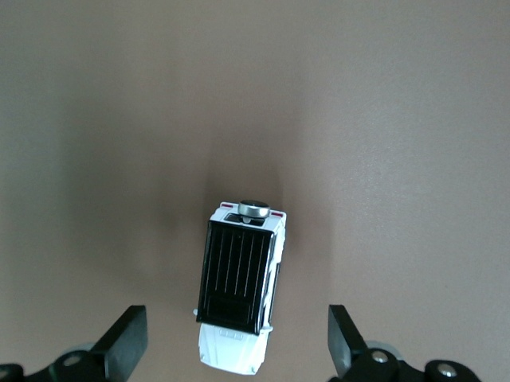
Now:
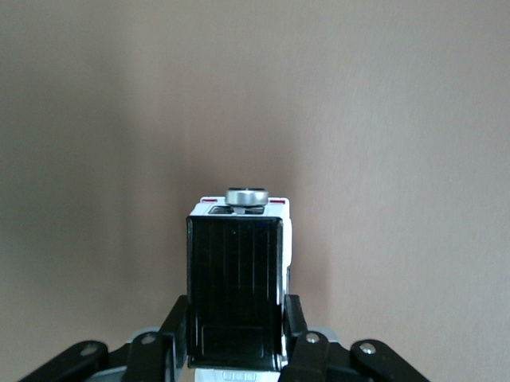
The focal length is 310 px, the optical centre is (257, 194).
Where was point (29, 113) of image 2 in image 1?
[107, 216]
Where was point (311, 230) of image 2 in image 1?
[317, 321]
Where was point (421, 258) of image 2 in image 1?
[400, 348]
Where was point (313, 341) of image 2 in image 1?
on the gripper
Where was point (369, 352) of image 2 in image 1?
on the gripper
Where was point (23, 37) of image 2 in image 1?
[105, 160]
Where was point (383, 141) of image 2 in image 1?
[377, 261]
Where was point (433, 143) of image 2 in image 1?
[416, 266]
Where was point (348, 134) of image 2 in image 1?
[350, 254]
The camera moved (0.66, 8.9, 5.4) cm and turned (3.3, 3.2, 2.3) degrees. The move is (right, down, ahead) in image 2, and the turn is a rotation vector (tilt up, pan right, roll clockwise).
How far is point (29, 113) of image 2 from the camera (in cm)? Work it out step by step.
Match in image 1: (107, 216)
Lens distortion: small
With the camera's turn undone = (107, 216) rotated by (-3.3, -3.2, -2.3) degrees = (85, 242)
Parallax in y = 242 - 113 = 129 px
Pixels from centre = 242 - 194 = 48 px
Depth = (focal length · move down - pixels from centre · move ahead) / parallax = (310 · 8.9 - 48 · 5.4) / 129 = (2759 - 259.2) / 129 = 2499.8 / 129 = 19.4 cm
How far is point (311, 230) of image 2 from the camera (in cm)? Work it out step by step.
Match in image 1: (317, 321)
Lens distortion: small
With the camera's turn undone = (317, 321) rotated by (-3.3, -3.2, -2.3) degrees = (306, 339)
Parallax in y = 339 - 230 = 109 px
Pixels from centre = 339 - 194 = 145 px
Depth = (focal length · move down - pixels from centre · move ahead) / parallax = (310 · 8.9 - 145 · 5.4) / 109 = (2759 - 783) / 109 = 1976 / 109 = 18.1 cm
